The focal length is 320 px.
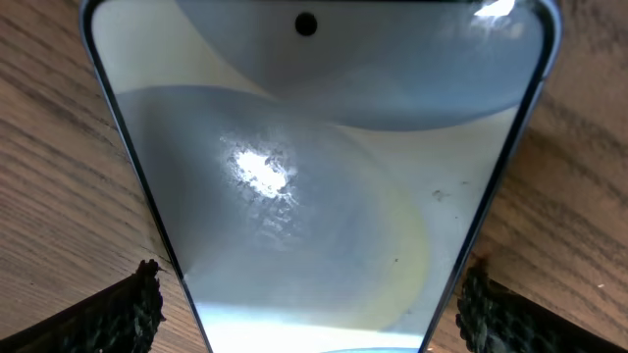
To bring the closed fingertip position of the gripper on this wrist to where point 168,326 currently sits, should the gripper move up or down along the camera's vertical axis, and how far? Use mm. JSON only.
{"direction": "down", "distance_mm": 25}

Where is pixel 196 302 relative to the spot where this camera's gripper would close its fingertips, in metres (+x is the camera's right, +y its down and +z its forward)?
(-0.037, 0.006, 0.006)

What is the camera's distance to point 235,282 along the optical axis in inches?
3.69

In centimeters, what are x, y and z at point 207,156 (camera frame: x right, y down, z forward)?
(-2.4, -0.5, 7.0)

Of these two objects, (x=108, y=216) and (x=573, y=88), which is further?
(x=108, y=216)

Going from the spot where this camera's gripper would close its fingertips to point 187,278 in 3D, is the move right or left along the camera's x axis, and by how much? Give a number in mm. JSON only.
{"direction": "left", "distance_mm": 37}

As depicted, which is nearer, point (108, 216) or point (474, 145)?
point (474, 145)

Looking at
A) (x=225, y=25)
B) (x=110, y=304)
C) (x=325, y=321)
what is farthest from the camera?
(x=325, y=321)

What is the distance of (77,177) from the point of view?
0.275ft

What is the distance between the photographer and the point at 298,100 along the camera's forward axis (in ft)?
0.20

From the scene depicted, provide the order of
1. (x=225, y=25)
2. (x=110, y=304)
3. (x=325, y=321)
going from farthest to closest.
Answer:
(x=325, y=321) → (x=110, y=304) → (x=225, y=25)

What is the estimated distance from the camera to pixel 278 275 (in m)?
0.09

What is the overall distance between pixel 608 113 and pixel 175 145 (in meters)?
0.09

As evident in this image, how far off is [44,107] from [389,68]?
0.08 meters

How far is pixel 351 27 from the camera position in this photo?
0.05m

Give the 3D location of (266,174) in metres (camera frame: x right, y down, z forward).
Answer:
(-0.011, -0.001, 0.072)

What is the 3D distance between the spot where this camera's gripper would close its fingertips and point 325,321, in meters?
0.01

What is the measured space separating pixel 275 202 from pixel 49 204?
0.07 meters

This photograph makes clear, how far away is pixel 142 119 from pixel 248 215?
32 mm

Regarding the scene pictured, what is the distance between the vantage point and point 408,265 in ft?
0.29

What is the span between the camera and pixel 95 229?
0.313ft

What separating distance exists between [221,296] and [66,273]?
5.9cm

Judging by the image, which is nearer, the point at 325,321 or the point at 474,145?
the point at 474,145

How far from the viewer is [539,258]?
0.293 ft

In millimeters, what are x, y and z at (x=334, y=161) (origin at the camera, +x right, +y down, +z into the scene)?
(4, -3, 70)

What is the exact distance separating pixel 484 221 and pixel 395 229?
0.92 inches

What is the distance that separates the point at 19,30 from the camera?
6.3cm
